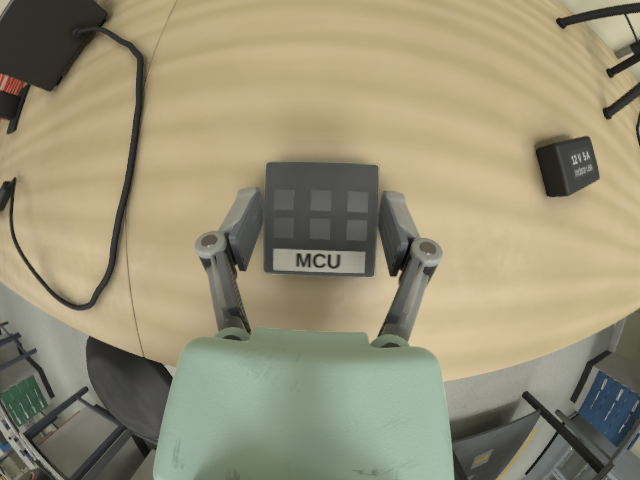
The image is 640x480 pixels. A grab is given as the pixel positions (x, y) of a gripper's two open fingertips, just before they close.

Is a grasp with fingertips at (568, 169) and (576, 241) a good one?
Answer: No

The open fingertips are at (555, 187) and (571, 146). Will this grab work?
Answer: No

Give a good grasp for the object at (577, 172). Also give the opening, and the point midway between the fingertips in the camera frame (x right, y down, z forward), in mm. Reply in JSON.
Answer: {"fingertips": [[555, 134], [571, 197]], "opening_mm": 75, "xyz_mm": [279, -85, 166]}

